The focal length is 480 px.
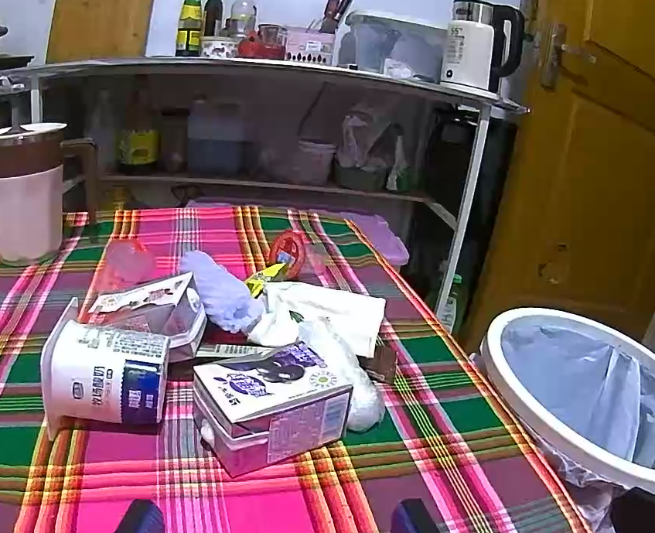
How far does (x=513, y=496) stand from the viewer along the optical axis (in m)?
0.227

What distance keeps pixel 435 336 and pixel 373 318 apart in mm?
93

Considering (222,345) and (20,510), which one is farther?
(222,345)

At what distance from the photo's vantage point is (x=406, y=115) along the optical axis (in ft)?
4.621

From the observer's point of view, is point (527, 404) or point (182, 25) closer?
point (527, 404)

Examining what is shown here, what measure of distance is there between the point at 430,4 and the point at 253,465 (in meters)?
1.529

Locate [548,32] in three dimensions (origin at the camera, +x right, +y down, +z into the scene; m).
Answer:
(0.548, -0.616, 0.996)

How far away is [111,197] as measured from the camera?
4.319ft

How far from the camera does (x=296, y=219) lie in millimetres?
592

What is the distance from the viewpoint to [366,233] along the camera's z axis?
120.1 centimetres

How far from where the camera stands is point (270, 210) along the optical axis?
0.608m

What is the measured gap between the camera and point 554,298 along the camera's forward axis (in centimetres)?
132.7

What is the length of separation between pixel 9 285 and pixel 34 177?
4.13 inches

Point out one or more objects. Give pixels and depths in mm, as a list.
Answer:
- crumpled white paper bag (325, 316): 315 mm
- lilac ruffled wrapper (221, 296): 305 mm

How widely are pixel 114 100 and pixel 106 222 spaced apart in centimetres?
82.1

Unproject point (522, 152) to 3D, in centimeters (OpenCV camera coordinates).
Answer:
(49.0, -31.0, 112.1)

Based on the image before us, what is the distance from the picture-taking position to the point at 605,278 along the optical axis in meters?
1.347

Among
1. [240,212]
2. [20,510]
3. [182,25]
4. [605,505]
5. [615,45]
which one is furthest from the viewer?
[182,25]
